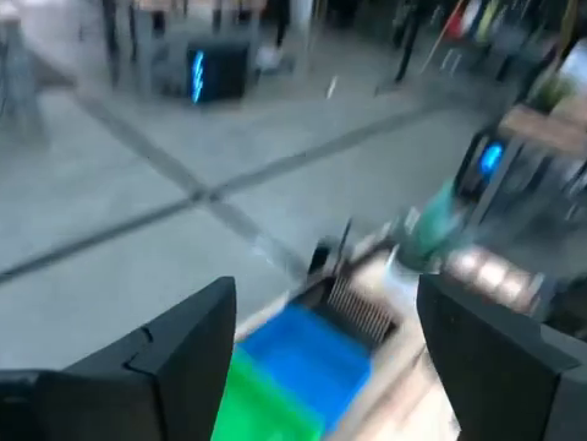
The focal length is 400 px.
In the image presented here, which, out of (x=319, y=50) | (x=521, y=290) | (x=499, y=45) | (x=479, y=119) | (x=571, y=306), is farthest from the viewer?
(x=319, y=50)

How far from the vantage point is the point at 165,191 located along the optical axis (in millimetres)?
2524

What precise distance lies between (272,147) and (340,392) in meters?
2.870

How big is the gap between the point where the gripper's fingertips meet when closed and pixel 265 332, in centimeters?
47.8

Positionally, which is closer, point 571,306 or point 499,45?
point 571,306

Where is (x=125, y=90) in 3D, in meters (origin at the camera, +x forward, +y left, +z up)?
(3.791, 1.618, 1.251)

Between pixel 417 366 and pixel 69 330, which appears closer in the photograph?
pixel 417 366

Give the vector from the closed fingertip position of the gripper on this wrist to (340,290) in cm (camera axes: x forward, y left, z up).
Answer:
(63.8, -7.9, -11.2)

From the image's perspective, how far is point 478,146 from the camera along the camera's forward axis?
2.837 meters

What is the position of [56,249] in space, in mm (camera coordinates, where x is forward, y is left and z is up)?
(1950, 1180, -144)

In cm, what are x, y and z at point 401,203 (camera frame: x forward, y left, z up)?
(285.1, -77.5, 11.7)

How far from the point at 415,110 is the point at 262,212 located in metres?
2.904

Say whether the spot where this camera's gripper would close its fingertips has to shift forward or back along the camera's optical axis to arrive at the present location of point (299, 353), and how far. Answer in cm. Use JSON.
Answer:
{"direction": "forward", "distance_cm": 47.4}

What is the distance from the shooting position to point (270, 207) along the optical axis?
256.1 cm

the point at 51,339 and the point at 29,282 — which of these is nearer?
the point at 51,339

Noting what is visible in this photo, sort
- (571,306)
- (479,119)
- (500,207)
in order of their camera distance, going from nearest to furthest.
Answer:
(571,306), (500,207), (479,119)

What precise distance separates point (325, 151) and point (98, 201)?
181.6 cm

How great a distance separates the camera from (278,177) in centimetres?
289.3

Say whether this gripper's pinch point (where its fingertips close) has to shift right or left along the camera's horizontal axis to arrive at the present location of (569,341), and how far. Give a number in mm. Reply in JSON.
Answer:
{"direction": "right", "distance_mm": 38}

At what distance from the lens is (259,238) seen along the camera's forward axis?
2267 mm

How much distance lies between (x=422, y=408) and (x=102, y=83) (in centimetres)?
410.0

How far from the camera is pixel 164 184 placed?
2589mm

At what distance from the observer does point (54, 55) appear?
4.178 meters

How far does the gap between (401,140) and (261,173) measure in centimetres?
161.6

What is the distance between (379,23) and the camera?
5.297 metres

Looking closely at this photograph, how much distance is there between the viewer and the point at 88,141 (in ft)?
9.467

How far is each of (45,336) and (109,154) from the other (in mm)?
1581
